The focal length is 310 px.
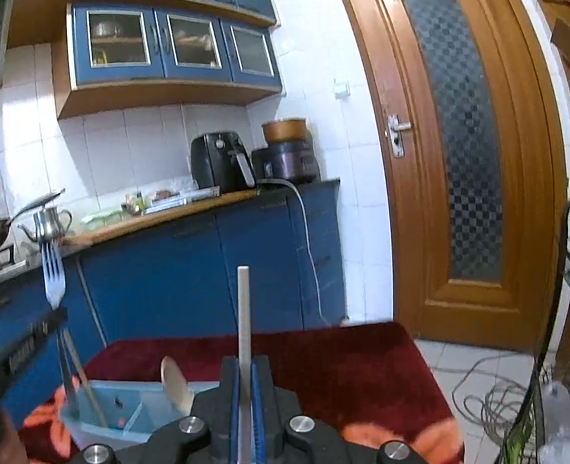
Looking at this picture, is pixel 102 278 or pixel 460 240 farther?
pixel 460 240

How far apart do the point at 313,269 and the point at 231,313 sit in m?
0.513

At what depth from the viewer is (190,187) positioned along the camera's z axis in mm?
1380

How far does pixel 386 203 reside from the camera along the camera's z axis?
1.439m

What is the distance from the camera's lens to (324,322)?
5.019ft

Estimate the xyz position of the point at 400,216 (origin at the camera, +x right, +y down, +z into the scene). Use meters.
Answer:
(0.511, -0.082, 1.310)

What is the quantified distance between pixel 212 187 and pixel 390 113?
0.813 meters

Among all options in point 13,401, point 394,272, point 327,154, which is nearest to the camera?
point 13,401

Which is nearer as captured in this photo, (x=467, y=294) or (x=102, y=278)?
(x=102, y=278)

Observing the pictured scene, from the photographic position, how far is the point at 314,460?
0.192 ft

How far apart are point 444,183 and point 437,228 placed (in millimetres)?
198

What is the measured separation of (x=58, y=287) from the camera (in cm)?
23.4

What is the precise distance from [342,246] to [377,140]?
1.936 feet

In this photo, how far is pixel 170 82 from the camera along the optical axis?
1.082m

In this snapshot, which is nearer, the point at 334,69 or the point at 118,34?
the point at 118,34

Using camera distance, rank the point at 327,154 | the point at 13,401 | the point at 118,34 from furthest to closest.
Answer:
the point at 327,154, the point at 118,34, the point at 13,401

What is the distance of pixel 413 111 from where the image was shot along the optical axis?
45.65 inches

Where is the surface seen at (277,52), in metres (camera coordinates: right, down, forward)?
(-0.008, -1.026, 1.550)

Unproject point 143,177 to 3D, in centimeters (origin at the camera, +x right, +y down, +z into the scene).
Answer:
(-63.0, -26.7, 129.6)

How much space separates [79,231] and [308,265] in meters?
1.015

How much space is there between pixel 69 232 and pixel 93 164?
0.307 m

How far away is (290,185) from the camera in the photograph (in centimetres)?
128.8

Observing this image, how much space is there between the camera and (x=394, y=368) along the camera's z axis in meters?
0.363
